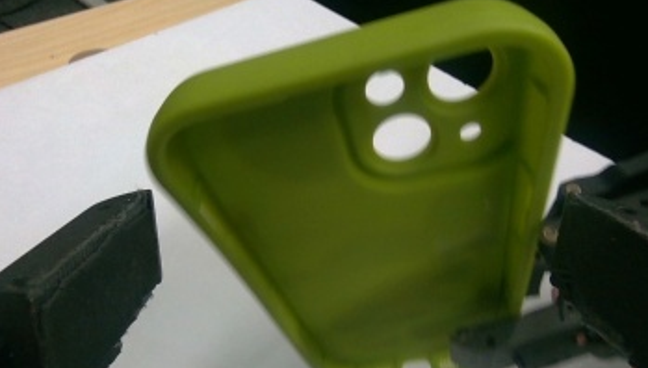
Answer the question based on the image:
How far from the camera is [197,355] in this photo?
199 mm

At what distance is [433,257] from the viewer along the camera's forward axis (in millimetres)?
126

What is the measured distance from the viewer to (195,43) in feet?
1.207

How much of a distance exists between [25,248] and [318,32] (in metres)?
0.331

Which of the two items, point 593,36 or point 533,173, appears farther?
point 593,36

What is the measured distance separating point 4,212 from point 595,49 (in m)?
0.862

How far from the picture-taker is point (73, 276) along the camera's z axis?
6.1 centimetres

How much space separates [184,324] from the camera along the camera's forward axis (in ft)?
0.681

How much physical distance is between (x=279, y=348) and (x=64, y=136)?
0.657 ft

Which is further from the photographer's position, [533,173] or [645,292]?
[533,173]

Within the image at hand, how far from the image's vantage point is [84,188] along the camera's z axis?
24.5cm

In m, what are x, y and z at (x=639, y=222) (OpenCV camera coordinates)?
(0.055, 0.007, 0.070)

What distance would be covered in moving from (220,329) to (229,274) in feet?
0.106

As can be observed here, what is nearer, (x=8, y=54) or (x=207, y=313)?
(x=207, y=313)

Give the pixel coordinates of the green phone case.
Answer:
(372, 225)

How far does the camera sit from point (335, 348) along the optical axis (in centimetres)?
16.4

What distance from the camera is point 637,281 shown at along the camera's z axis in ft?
0.228

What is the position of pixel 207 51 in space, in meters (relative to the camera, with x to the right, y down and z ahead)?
(-0.107, -0.122, 0.365)
